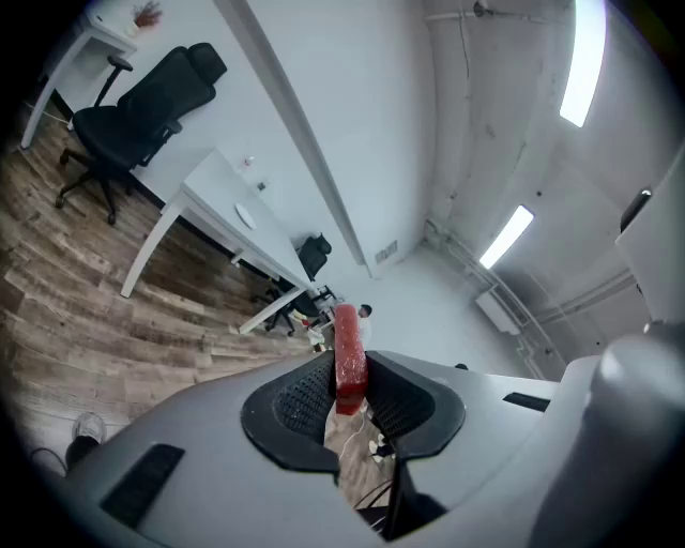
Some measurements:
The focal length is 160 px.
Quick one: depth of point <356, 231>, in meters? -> Roughly 2.275 meters
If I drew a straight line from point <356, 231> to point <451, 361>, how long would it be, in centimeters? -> Roughly 299.7 centimeters
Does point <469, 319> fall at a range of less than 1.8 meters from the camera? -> No
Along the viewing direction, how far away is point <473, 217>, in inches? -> Roughly 84.4 inches
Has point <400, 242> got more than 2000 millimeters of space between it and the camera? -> Yes
